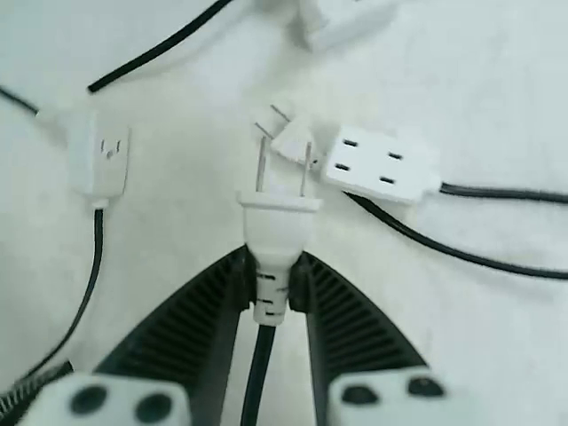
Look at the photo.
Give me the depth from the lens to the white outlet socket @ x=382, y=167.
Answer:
~7.4 in
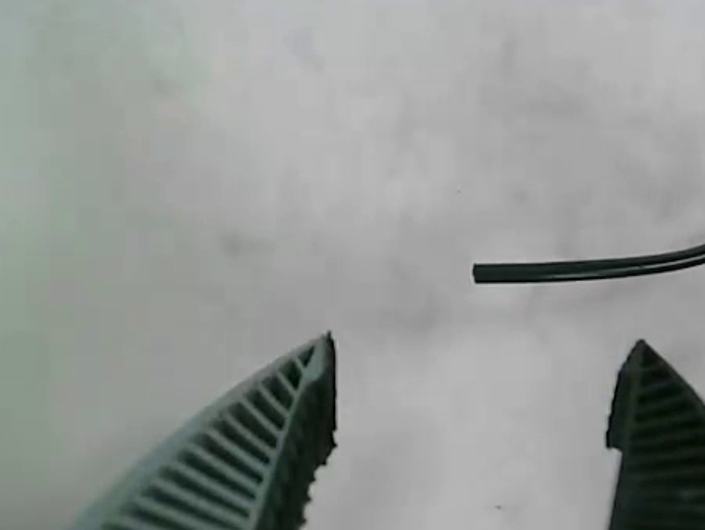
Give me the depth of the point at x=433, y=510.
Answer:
~6.3 in
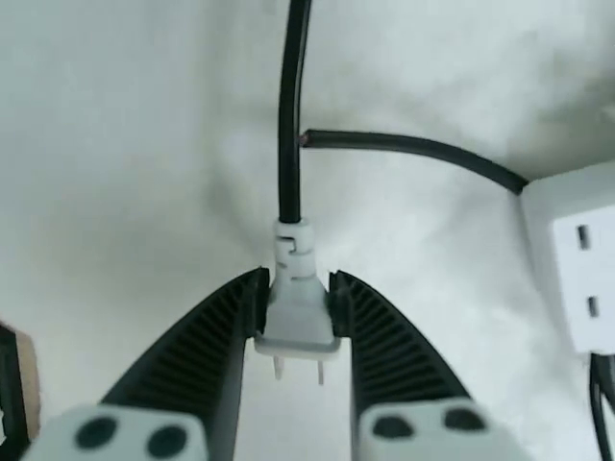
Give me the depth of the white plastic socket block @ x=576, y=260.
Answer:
~4.3 in
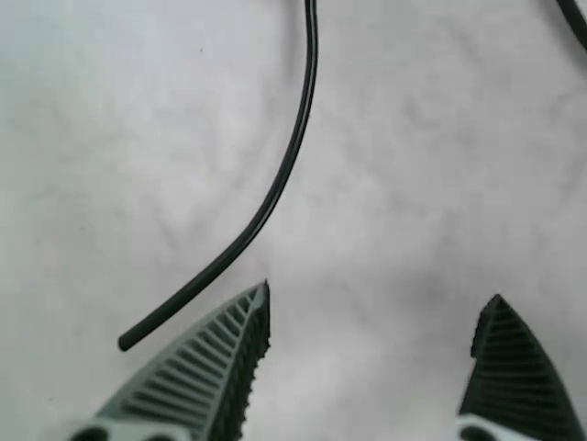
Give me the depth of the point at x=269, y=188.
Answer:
~5.8 in
